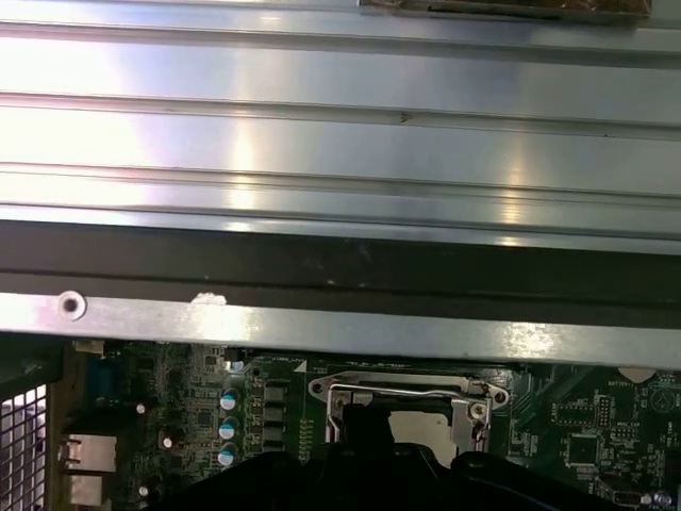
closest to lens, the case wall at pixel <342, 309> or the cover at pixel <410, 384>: the case wall
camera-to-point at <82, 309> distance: 0.069 m
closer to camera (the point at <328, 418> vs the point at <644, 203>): the point at <328, 418>
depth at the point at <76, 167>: 0.251 m
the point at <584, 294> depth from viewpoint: 0.069 m
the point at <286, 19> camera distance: 0.238 m
